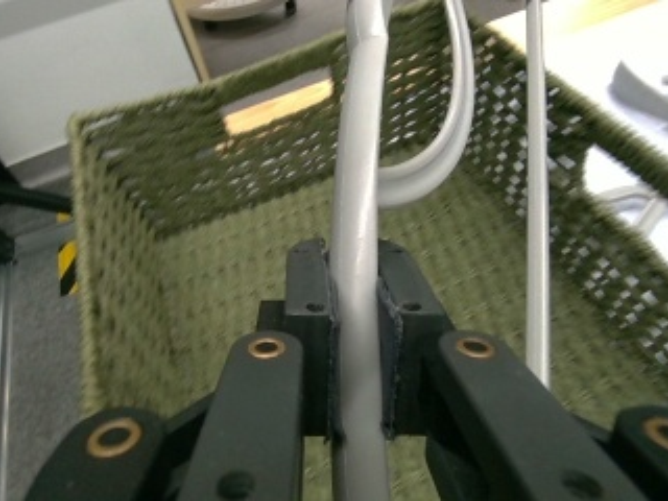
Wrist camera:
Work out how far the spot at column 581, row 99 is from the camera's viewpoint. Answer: That's 9.0 in.
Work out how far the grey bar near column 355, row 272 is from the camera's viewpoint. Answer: That's 3.6 in.
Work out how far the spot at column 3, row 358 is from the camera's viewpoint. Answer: That's 37.1 in.
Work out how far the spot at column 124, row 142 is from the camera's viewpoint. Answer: That's 11.2 in.
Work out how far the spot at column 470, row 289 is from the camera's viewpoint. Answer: That's 11.8 in.
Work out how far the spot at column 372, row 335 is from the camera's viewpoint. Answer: That's 3.5 in.
